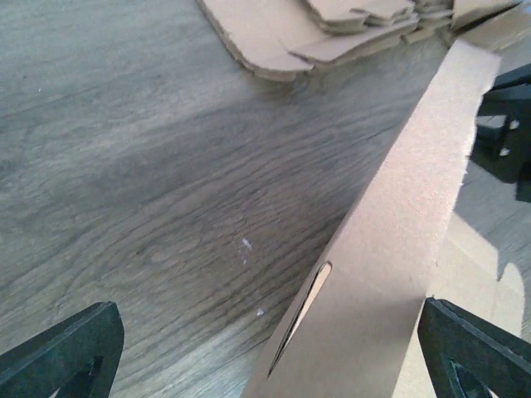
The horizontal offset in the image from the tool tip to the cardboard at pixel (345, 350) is 0.8 inches right.
